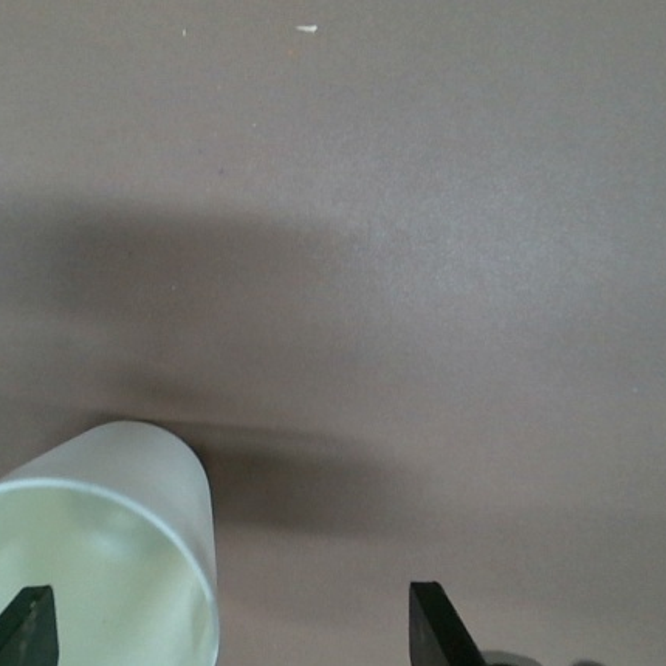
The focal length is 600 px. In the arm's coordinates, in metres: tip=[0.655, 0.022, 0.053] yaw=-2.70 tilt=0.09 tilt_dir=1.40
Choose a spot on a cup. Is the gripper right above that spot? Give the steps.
Cup: at (104, 519)
Going straight down, the gripper lands at: (232, 592)
Error right in the image: about -0.052 m
Error up in the image: about -0.003 m
Image right, in the arm's axes = (cos(yaw), sin(yaw)) = (cos(-2.70), sin(-2.70)) = (-0.904, -0.427)
Image up, in the arm's axes = (-sin(yaw), cos(yaw)) = (0.427, -0.904)
Move = error right * image right + error up * image up = -0.052 * (-0.904, -0.427) + (-0.003) * (0.427, -0.904) = (0.046, 0.025) m
New position = tip + move = (0.655, 0.022) + (0.046, 0.025) = (0.701, 0.047) m
Distance to move = sqrt(0.046^2 + 0.025^2) = 0.052 m
Lined up (within 0.02 m)? 0.052 >= 0.02, so no
